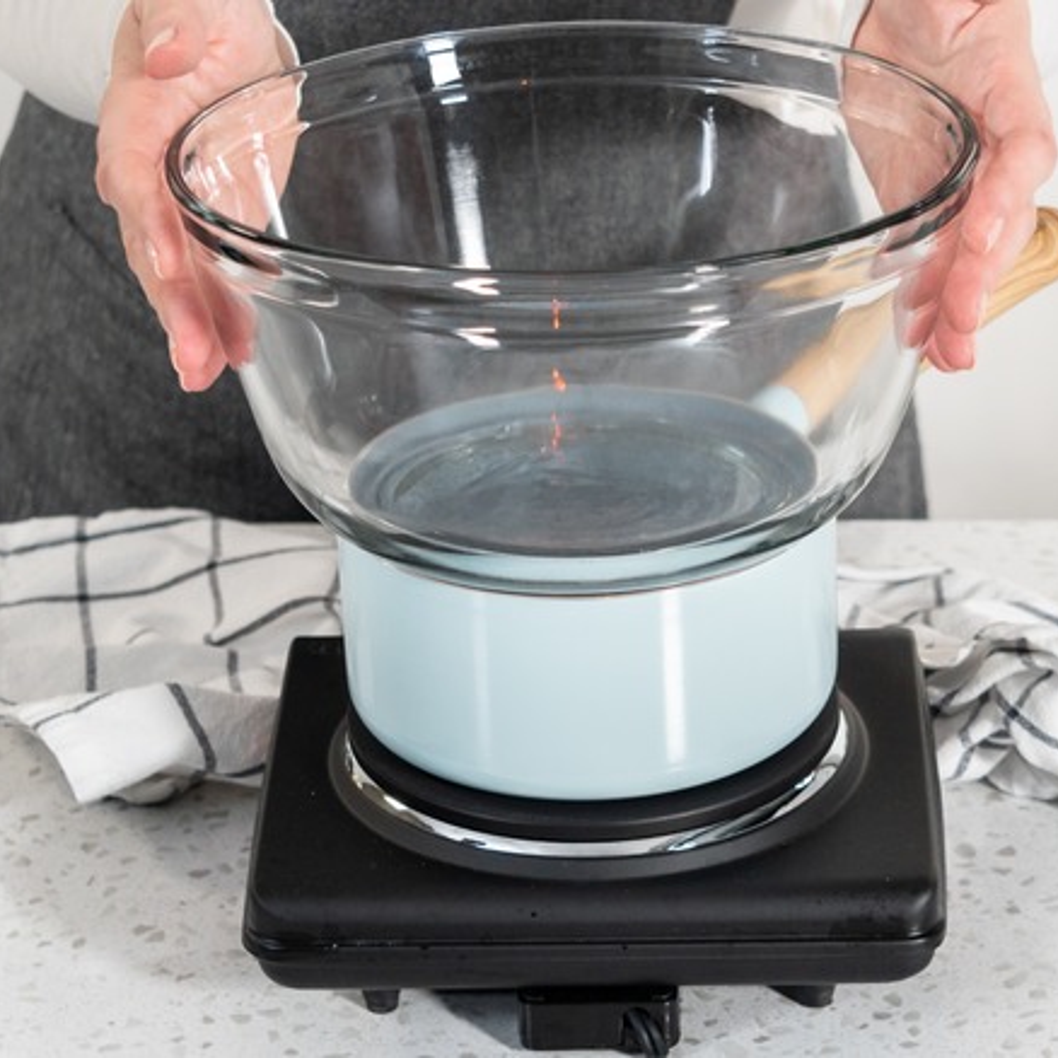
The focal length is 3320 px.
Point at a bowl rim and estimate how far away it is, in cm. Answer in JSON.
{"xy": [532, 274], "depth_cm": 98.0}
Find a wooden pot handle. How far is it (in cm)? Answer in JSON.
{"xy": [875, 317], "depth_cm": 104.7}
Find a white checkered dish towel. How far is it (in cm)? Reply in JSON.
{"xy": [240, 597], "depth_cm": 136.4}
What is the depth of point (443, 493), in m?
1.090
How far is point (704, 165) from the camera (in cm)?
123.6
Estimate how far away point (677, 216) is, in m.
1.253
